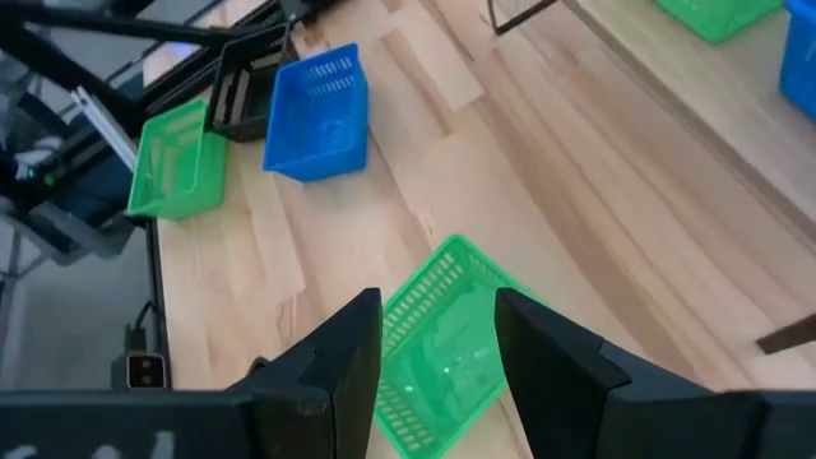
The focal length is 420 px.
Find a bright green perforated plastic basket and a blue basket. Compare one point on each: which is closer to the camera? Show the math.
Bright green perforated plastic basket: at (715, 18), depth ≈ 21.8 cm
Blue basket: at (319, 116), depth ≈ 54.3 cm
Compare the depths: 21.8 < 54.3
Closer to the camera: bright green perforated plastic basket
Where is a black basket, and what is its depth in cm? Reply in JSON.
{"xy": [256, 55], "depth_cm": 62.4}
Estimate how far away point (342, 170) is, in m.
0.481
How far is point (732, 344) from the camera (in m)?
0.300
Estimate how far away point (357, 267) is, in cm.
43.9
